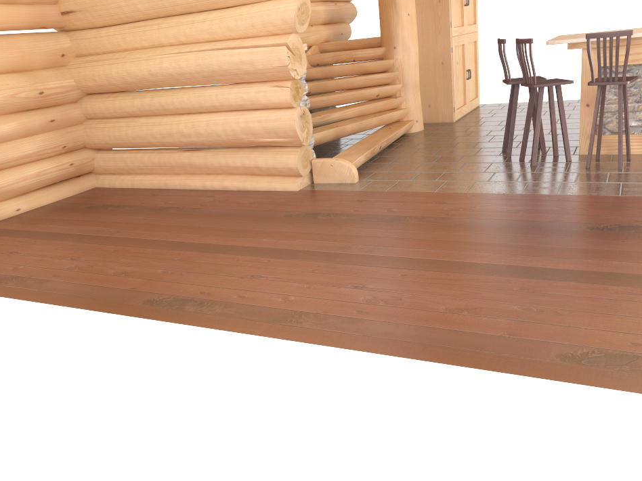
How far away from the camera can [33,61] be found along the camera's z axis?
706 cm

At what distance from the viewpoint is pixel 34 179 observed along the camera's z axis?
23.3 feet

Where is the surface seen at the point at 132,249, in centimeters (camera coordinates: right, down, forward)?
(-164, 8, 522)

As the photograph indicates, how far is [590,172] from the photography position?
597cm

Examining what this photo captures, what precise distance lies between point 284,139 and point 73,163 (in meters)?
2.95

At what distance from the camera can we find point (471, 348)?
3.07 m

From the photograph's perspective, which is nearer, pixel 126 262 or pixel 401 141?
pixel 126 262

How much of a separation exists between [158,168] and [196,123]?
887 mm

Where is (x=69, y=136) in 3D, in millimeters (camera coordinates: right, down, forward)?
(-3157, -1300, 7544)

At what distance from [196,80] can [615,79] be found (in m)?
4.32

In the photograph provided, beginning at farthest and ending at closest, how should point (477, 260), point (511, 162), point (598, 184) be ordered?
point (511, 162) > point (598, 184) > point (477, 260)

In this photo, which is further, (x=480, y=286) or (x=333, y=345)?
(x=480, y=286)

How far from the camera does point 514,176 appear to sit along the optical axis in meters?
6.14

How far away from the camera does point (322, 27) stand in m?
9.35

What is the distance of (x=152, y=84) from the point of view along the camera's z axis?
700cm

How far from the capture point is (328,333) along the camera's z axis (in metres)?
3.38

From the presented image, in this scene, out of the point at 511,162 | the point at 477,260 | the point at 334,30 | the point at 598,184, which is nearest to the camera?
the point at 477,260

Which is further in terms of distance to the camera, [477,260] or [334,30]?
[334,30]

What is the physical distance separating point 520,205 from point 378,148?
2705 mm

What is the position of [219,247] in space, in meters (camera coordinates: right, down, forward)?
(-0.85, 0.06, 5.03)

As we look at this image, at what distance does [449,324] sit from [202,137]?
14.6ft

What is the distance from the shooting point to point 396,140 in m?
8.79

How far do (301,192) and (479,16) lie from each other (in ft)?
29.6
